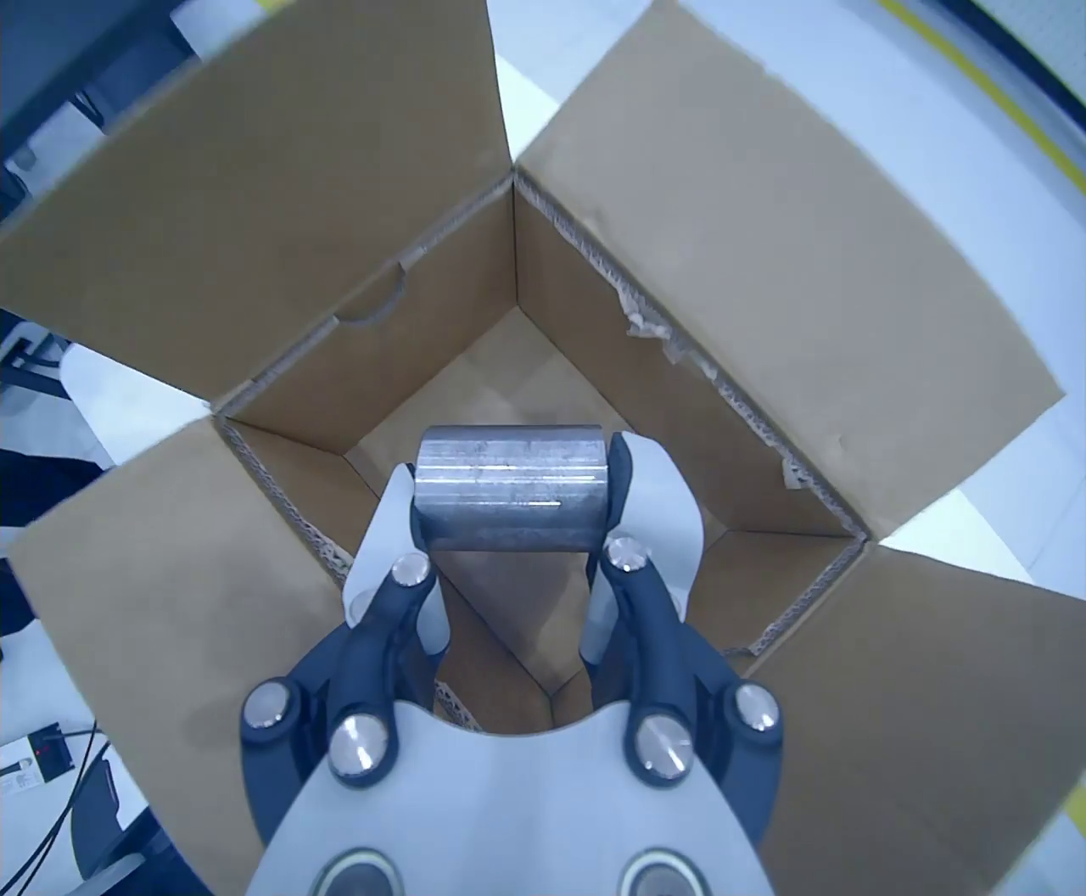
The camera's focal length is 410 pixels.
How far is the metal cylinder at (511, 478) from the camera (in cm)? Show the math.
Physical size ~ 3.5 cm
Endpoints: (511, 426), (511, 551)
Size in pixels = 551 - 426 = 125 px
Distance from the camera = focal length * physical size / size in pixels = 410 * 3.5 / 125 = 11.5 cm
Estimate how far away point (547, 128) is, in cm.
23.9
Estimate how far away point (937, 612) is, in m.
0.166
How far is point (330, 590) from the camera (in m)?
0.210
